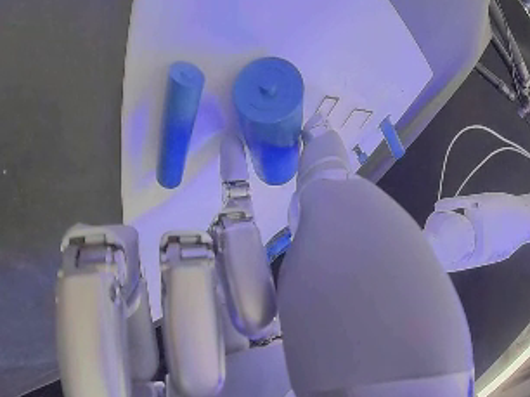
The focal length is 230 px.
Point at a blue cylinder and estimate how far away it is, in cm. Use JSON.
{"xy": [182, 92], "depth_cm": 7.8}
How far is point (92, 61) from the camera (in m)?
0.06
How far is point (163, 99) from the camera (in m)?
0.09
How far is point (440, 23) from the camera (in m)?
0.20
